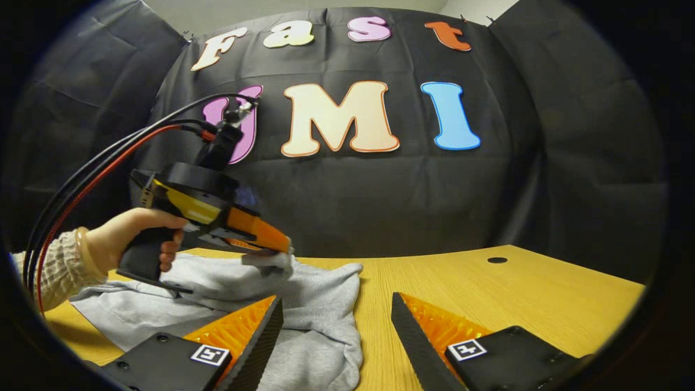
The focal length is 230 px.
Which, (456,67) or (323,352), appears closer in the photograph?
(323,352)

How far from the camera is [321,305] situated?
0.28 metres

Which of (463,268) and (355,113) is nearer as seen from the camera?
(463,268)

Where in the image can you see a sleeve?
(288,268)

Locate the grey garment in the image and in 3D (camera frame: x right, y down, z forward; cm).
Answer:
(307,352), at (-3.8, 18.1, 17.2)

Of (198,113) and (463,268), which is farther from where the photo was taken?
(198,113)

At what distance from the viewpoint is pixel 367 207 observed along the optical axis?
2.176 ft

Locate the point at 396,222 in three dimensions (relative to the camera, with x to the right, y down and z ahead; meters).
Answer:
(0.148, 0.091, 0.655)

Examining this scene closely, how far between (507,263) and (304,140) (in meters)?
0.71

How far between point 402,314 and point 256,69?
96.8cm

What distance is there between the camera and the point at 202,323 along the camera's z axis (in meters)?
0.20

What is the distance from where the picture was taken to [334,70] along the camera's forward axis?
693 mm

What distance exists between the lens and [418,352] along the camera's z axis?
0.280 feet

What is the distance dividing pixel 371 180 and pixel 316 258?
31.8cm

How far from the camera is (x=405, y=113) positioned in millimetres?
664

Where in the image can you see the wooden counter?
(516, 289)

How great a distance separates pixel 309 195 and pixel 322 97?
1.228 ft

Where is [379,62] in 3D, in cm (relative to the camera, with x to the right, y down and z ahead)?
(12.5, -55.6, 68.4)

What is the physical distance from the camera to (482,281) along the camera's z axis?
363 millimetres

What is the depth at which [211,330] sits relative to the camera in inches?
3.25
